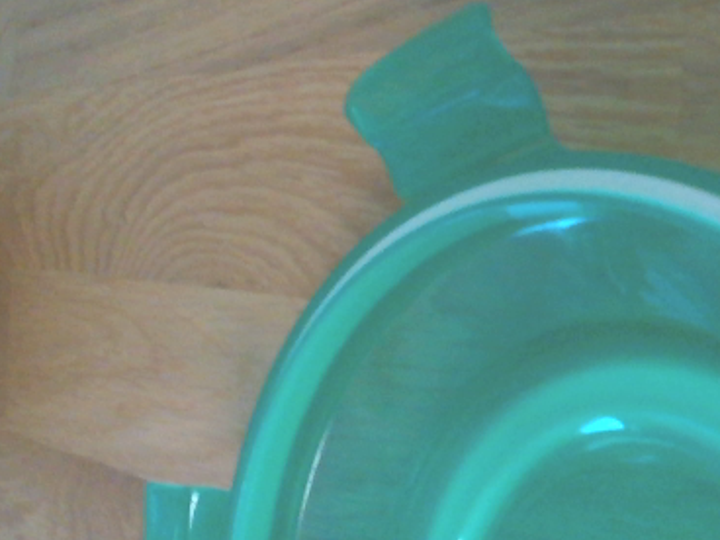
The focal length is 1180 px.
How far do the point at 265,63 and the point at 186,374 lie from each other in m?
0.081

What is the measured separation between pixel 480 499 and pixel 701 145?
0.075 meters

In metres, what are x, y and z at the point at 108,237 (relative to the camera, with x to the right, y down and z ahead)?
(-0.069, -0.009, 0.333)

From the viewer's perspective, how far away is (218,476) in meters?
0.290

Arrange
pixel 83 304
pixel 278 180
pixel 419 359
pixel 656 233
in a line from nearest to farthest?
1. pixel 656 233
2. pixel 419 359
3. pixel 278 180
4. pixel 83 304

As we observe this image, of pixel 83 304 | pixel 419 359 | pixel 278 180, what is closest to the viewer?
pixel 419 359

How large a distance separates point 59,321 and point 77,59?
0.249 ft

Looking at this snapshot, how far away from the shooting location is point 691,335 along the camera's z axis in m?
0.179

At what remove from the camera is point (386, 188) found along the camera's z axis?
24.4cm

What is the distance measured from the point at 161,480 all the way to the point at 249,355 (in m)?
0.051

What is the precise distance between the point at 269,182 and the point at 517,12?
0.266 feet

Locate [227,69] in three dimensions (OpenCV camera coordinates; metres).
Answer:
(-0.031, -0.048, 0.288)

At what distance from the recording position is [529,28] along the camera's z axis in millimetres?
215

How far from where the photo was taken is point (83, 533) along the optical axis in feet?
1.122

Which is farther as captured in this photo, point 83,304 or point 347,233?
point 83,304

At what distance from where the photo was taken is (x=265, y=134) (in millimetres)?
277

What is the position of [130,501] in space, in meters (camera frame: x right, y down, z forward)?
(-0.061, 0.062, 0.322)

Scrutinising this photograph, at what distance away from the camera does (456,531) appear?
0.720ft

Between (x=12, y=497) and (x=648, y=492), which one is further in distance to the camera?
(x=12, y=497)

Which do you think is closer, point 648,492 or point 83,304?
point 648,492

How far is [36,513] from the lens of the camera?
0.365 meters

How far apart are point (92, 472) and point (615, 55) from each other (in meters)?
0.204

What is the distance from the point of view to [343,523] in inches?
9.49
